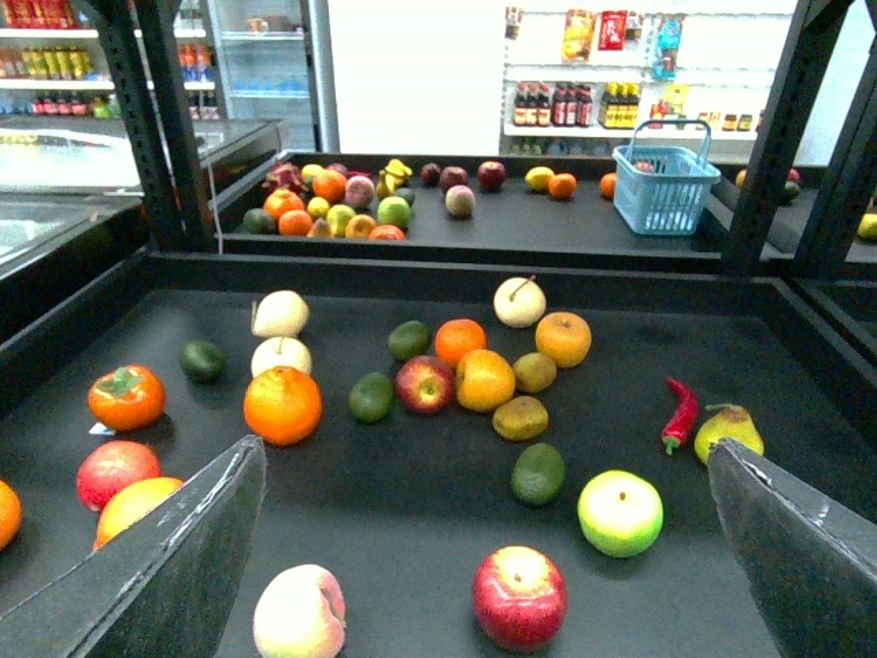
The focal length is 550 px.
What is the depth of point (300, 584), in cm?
44.7
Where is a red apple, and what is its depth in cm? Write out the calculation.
Location: (521, 596)
Opposite edges: (473, 599), (566, 599)
Span in the image = 566 - 473 = 93 px
Real span ≈ 7.8 cm
Depth = focal length × real span / span in the image = 550 × 7.8 / 93 = 46.1 cm
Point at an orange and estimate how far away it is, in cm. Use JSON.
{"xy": [285, 406], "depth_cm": 65.9}
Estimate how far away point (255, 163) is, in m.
1.83
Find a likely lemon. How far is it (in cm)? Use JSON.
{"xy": [540, 178], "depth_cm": 180.5}
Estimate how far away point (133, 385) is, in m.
0.70
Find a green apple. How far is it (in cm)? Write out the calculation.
Location: (620, 513)
Opposite edges: (589, 543), (649, 483)
Span in the image = √((649 - 589)² + (543 - 483)²) = 85 px
Real span ≈ 8.7 cm
Depth = focal length × real span / span in the image = 550 × 8.7 / 85 = 56.3 cm
